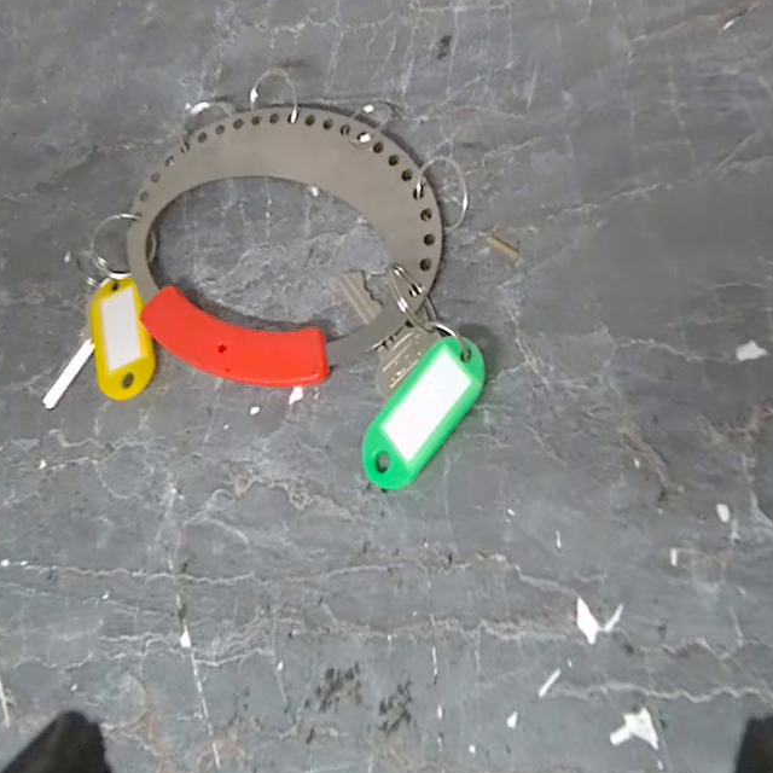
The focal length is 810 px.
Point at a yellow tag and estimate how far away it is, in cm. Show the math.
Position in the image: (116, 309)
Edge pixels: (117, 279), (128, 399)
Span in pixels = sqrt((128 - 117)**2 + (399 - 279)**2) = 121 px
True span ~ 4.3 cm
Depth = focal length * true span / span in pixels = 810 * 4.3 / 121 = 28.8 cm
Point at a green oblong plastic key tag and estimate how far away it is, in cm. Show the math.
Position in the image: (439, 390)
Edge pixels: (370, 480), (475, 347)
Span in pixels = sqrt((475 - 370)**2 + (480 - 347)**2) = 169 px
True span ~ 4.9 cm
Depth = focal length * true span / span in pixels = 810 * 4.9 / 169 = 23.5 cm
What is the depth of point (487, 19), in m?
0.278
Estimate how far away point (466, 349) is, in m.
0.234
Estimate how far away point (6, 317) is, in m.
0.339
